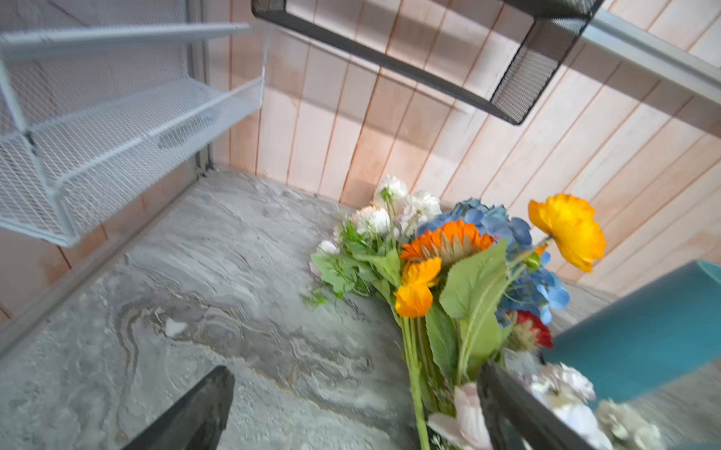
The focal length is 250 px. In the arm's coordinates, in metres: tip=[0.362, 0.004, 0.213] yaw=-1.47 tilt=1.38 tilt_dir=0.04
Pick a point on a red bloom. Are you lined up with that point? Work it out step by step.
Red bloom: pixel (542, 335)
Where the gripper would land if it went straight down: below the picture
Gap right in the picture ≈ 0.314 m
Gap up in the picture ≈ 0.146 m
Picture right, in the arm's axes = (cos(yaw), sin(yaw)) = (cos(-1.47), sin(-1.47)) = (0.101, -0.995)
Picture up, in the arm's axes = (-sin(yaw), cos(yaw)) = (0.995, 0.101)
Move = gap right × picture right + gap up × picture up = 0.314 × (0.101, -0.995) + 0.146 × (0.995, 0.101) = (0.177, -0.298) m
New position = tip + move = (0.362, 0.004) + (0.177, -0.298) = (0.539, -0.294) m
Length of the move = √(0.177² + (-0.298)²) = 0.347 m
Lined up (within 0.02 m)? 0.347 ≥ 0.02, so no
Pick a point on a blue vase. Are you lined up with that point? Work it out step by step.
Blue vase: pixel (652, 338)
Where the gripper would land if it went straight down: below the picture
Gap right in the picture ≈ 0.375 m
Gap up in the picture ≈ 0.109 m
Picture right, in the arm's axes = (cos(yaw), sin(yaw)) = (cos(-1.47), sin(-1.47)) = (0.101, -0.995)
Picture up, in the arm's axes = (-sin(yaw), cos(yaw)) = (0.995, 0.101)
Move = gap right × picture right + gap up × picture up = 0.375 × (0.101, -0.995) + 0.109 × (0.995, 0.101) = (0.146, -0.362) m
New position = tip + move = (0.362, 0.004) + (0.146, -0.362) = (0.508, -0.358) m
Length of the move = √(0.146² + (-0.362)²) = 0.390 m
Lined up (within 0.02 m)? 0.390 ≥ 0.02, so no
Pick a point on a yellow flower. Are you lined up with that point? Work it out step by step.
Yellow flower: pixel (561, 216)
Where the gripper would land if it went straight down: below the picture
Gap right in the picture ≈ 0.189 m
Gap up in the picture ≈ 0.139 m
Picture right, in the arm's axes = (cos(yaw), sin(yaw)) = (cos(-1.47), sin(-1.47)) = (0.101, -0.995)
Picture up, in the arm's axes = (-sin(yaw), cos(yaw)) = (0.995, 0.101)
Move = gap right × picture right + gap up × picture up = 0.189 × (0.101, -0.995) + 0.139 × (0.995, 0.101) = (0.157, -0.174) m
New position = tip + move = (0.362, 0.004) + (0.157, -0.174) = (0.519, -0.170) m
Length of the move = √(0.157² + (-0.174)²) = 0.234 m
Lined up (within 0.02 m)? 0.234 ≥ 0.02, so no
